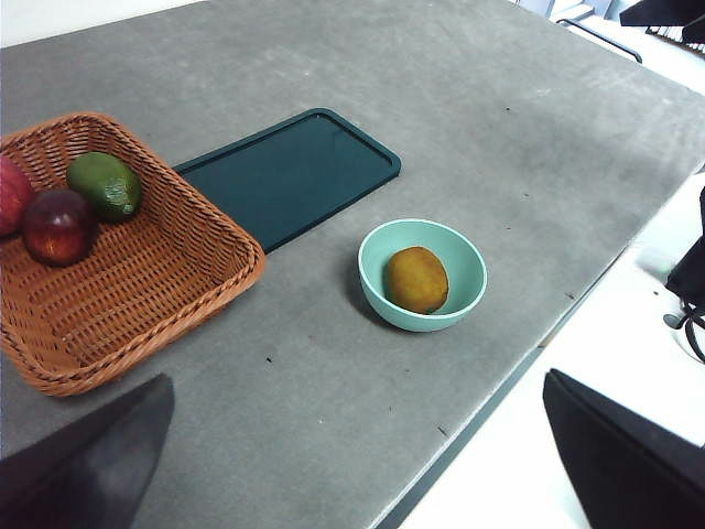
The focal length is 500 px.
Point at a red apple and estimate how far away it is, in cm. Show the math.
Position in the image: (60, 225)
Edge pixels: (60, 190), (60, 266)
Span in pixels = 266 - 190 = 76 px
Real span ~ 6.6 cm
Depth = focal length * real span / span in pixels = 500 * 6.6 / 76 = 43.4 cm
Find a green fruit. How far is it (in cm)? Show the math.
Position in the image: (99, 175)
Edge pixels: (78, 157), (135, 213)
Span in pixels = sqrt((135 - 78)**2 + (213 - 157)**2) = 80 px
Real span ~ 7.4 cm
Depth = focal length * real span / span in pixels = 500 * 7.4 / 80 = 46.2 cm
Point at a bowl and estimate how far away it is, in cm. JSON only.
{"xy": [461, 259], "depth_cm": 49.9}
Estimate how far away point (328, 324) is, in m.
0.47
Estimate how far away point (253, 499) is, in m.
0.36
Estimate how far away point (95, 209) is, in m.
0.47
